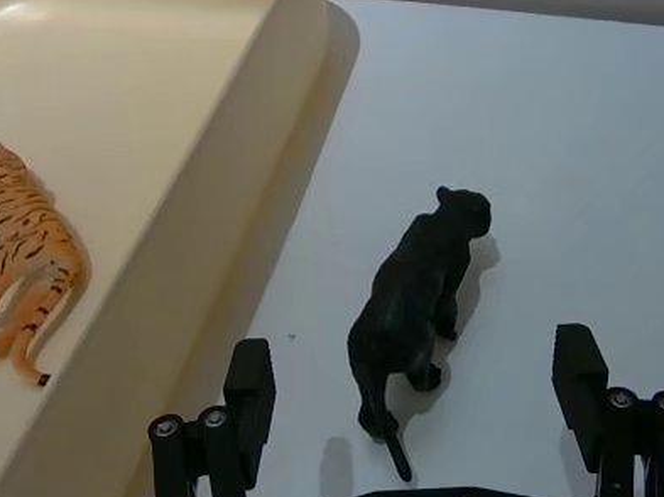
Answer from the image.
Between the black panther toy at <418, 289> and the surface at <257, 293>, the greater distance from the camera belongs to the surface at <257, 293>.
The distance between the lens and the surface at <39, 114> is 357 millimeters.
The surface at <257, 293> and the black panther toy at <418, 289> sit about 88 millimeters from each other.
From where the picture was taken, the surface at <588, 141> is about 300 millimeters away.
